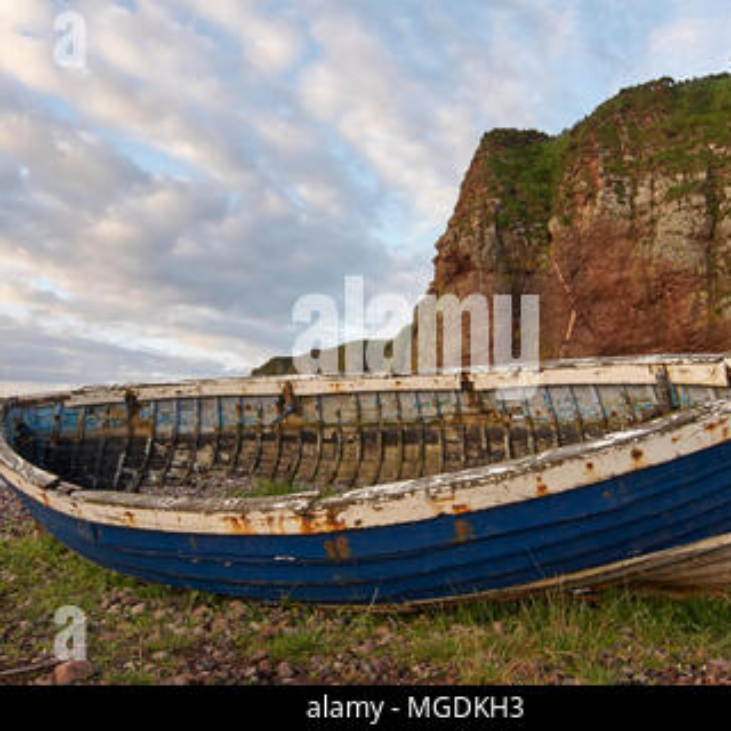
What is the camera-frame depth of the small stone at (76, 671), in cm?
389.1
